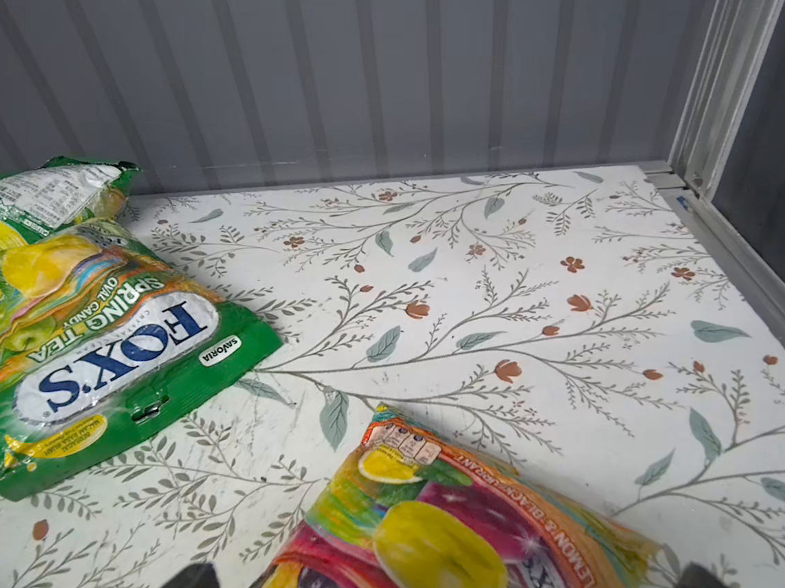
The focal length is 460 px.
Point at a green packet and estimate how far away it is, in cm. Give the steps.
Location: (91, 342)
Endpoints: (51, 235), (149, 436)
Apparent size = sqrt((149 - 51)**2 + (436 - 235)**2) = 224 px
Physical size ~ 12.4 cm
Distance = focal length * physical size / apparent size = 460 * 12.4 / 224 = 25.5 cm
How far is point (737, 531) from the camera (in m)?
0.199
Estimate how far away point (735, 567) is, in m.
0.189
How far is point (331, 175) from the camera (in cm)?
45.3
